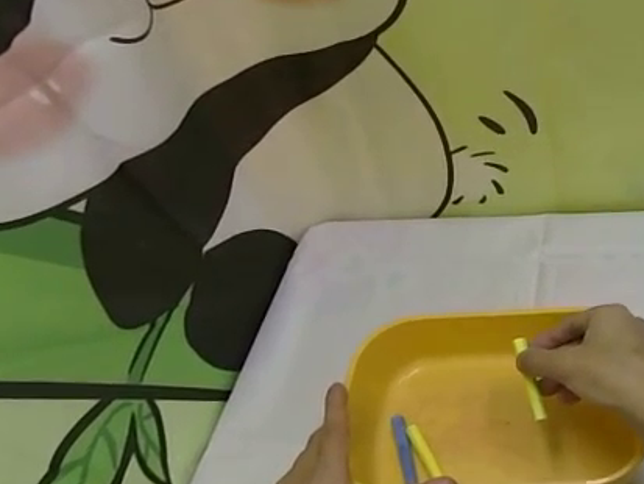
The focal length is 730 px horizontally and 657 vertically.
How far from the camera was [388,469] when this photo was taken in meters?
0.624

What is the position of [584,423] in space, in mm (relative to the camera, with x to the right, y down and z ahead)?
(208, 170, 586)

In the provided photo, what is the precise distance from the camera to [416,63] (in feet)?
2.100

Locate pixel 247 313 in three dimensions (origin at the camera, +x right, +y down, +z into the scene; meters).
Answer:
(-0.065, 0.075, 0.779)

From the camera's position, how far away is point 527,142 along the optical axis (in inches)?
27.04

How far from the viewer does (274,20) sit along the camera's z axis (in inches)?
25.63

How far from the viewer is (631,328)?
1.515 feet

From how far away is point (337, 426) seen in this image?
0.587 m

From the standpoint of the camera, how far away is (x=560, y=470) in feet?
1.883

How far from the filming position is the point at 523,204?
2.506 feet

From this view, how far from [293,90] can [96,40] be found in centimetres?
16.9

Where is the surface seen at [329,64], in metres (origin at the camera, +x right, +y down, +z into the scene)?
(0.005, -0.175, 0.680)

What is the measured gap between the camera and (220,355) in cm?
74.4
